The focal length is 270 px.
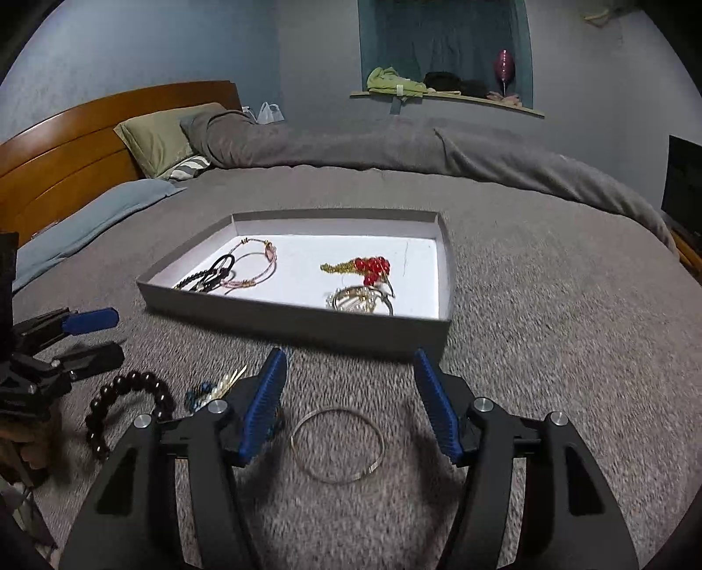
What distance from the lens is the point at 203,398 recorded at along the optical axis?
5.54 inches

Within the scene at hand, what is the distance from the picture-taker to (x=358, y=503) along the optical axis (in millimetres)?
91

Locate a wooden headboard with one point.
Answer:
(66, 162)

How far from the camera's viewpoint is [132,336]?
0.639 ft

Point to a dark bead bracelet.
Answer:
(127, 407)

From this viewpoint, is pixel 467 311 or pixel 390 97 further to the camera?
pixel 390 97

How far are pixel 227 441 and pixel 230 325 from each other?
14.6 centimetres

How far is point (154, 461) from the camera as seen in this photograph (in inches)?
1.87

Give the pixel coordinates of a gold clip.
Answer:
[231, 376]

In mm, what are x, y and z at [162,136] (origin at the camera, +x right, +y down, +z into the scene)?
(-835, -680, 856)

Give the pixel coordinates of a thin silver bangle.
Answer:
(338, 444)

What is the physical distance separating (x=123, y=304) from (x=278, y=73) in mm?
2539

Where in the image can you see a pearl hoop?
[362,301]

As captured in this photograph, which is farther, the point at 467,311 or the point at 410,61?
the point at 410,61

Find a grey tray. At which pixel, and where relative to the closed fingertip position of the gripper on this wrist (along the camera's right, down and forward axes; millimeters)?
(297, 322), offset (-33, -13, 43)

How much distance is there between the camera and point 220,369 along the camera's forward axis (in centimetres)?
16.7

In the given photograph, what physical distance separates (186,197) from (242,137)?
1.495 ft

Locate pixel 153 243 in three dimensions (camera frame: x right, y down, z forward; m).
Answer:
(-0.353, -0.079, 0.394)

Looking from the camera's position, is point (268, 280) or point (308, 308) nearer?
point (308, 308)

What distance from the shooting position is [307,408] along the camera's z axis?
14.3 centimetres

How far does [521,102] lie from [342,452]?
250.8cm

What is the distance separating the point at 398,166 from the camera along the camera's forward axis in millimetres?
662

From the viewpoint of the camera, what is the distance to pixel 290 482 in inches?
4.01
